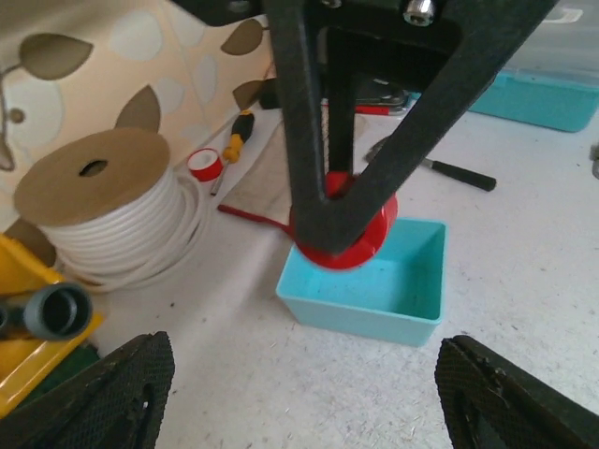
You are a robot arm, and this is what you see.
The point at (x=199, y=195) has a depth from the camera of 0.502m.
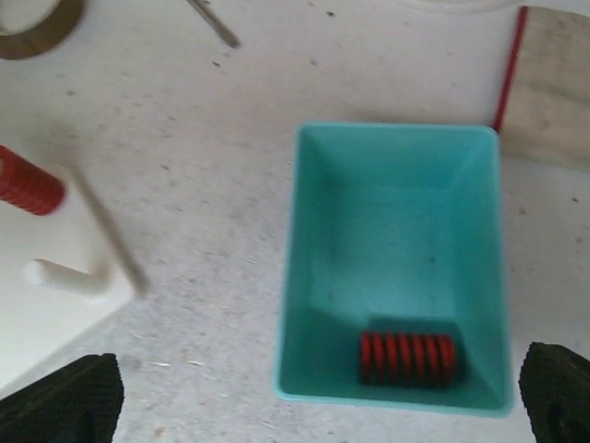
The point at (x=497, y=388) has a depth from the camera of 0.190m.
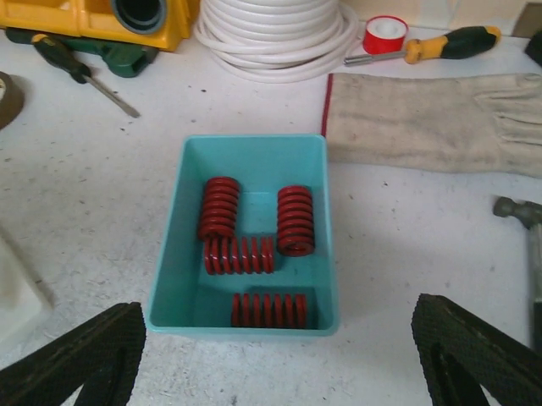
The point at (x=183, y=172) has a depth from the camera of 0.239m.
